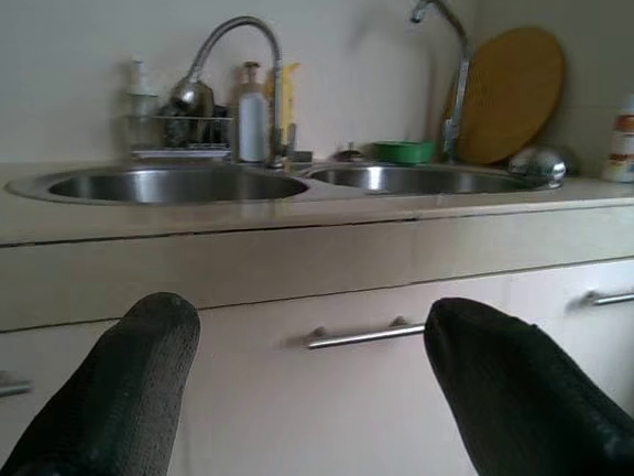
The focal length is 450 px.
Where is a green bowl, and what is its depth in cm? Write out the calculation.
Location: (412, 153)
Opposite edges: (375, 152), (433, 152)
Size in pixels = 433 - 375 = 58 px
Real size ≈ 12.2 cm
Depth = focal length * real size / size in pixels = 450 * 12.2 / 58 = 94.7 cm
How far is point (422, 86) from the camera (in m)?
1.037
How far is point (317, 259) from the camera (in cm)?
42.7
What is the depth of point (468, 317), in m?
0.087
